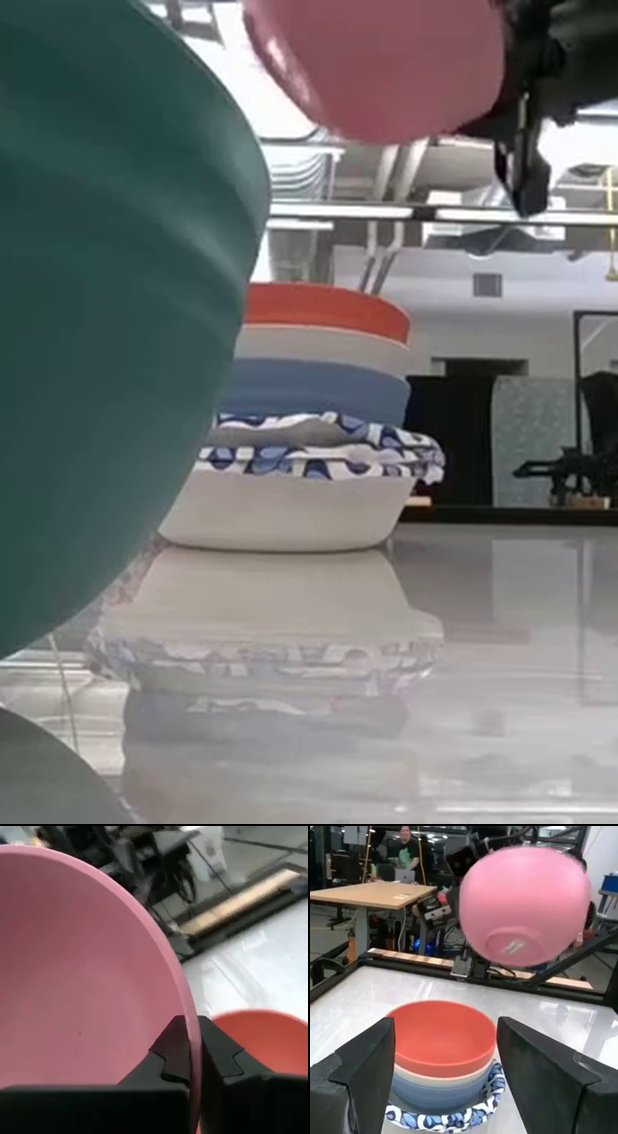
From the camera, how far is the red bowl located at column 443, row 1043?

~409 mm

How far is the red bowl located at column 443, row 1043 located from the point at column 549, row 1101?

~345 mm

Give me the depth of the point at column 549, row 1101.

~74 mm

